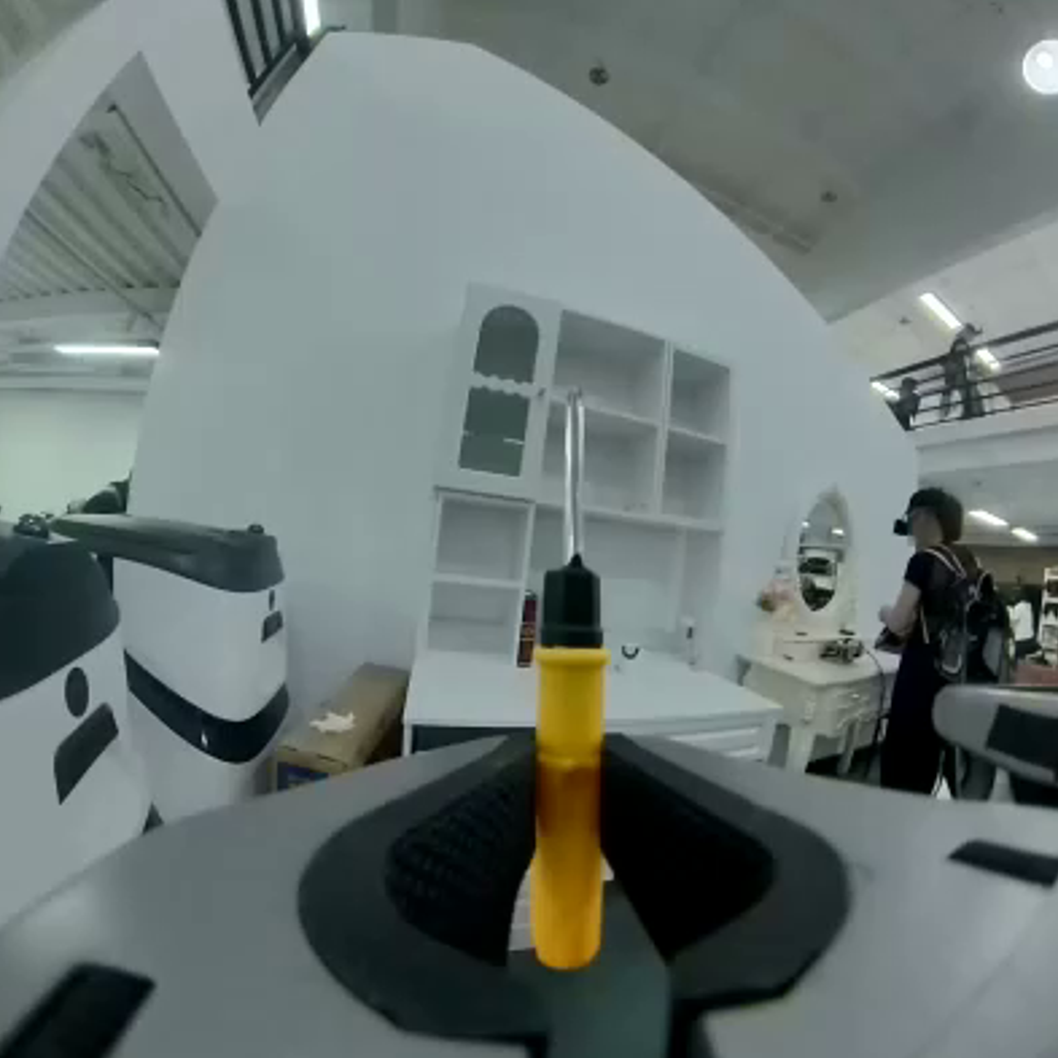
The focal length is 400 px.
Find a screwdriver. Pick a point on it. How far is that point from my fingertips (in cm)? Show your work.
Where the fingertips would meet: at (593, 721), depth ≈ 11.0 cm
Screwdriver: at (572, 773), depth ≈ 9.9 cm
Ahead = object depth − fingertip depth = 9.9 − 11.0 = -1.1 cm
Right of the fingertips ≈ -0.6 cm
Down from the fingertips ≈ 1.1 cm
Distance = √(ahead² + right² + down²) = √((-1.1)² + (-0.6)² + 1.1²) = 1.7 cm
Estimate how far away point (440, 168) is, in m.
1.364
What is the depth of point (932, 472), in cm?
426.5
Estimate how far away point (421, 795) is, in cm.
7.1
